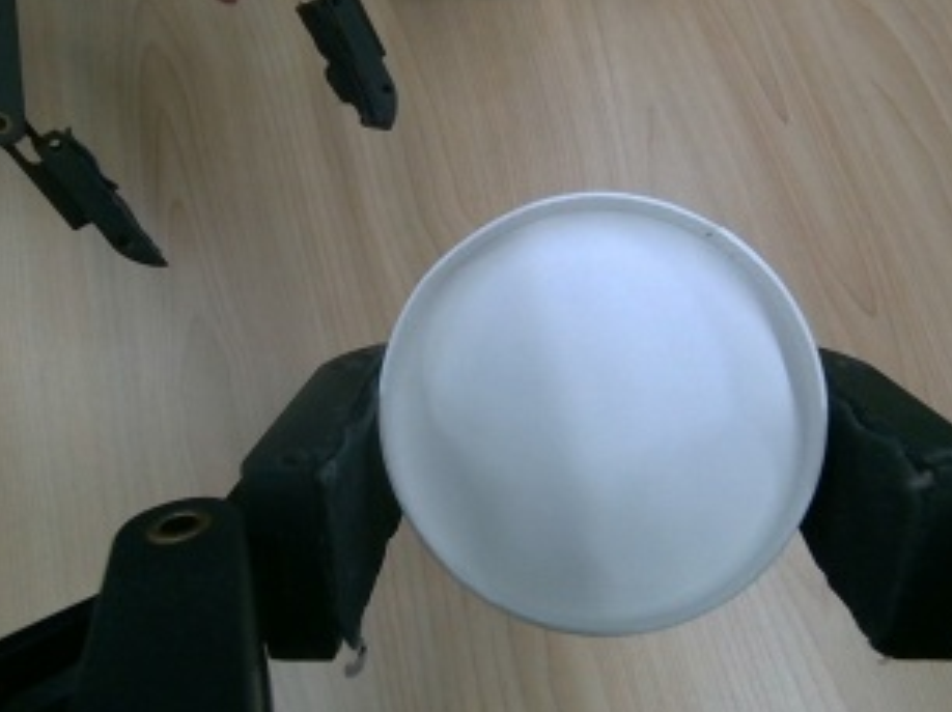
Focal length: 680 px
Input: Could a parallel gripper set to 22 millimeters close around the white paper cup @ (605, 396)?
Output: no
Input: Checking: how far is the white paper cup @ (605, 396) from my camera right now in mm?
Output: 83 millimeters
